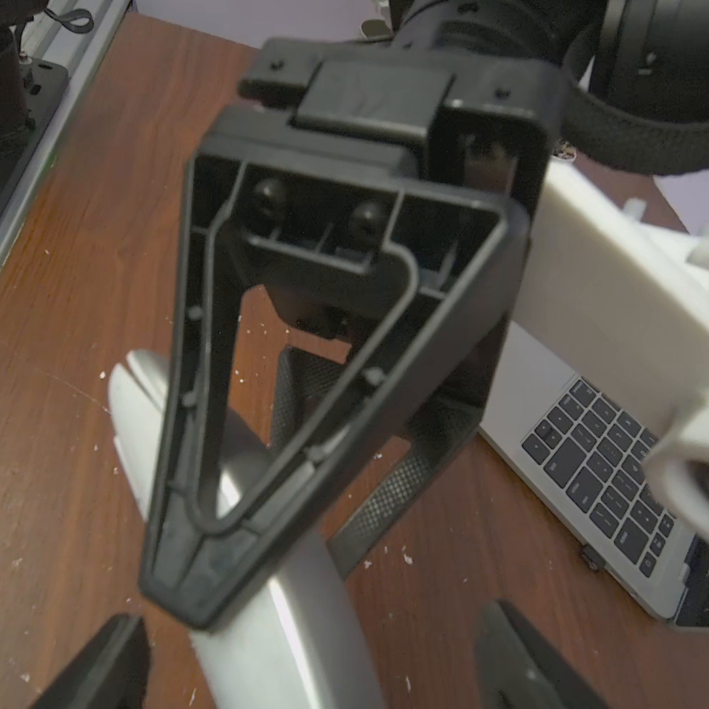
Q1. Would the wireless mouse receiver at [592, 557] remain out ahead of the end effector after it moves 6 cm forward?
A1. yep

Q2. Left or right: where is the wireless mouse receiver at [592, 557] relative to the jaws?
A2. It's right for the wireless mouse receiver at [592, 557].

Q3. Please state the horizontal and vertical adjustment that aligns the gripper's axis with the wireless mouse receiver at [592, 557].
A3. You'd move 17.6 cm right and 13.8 cm down.

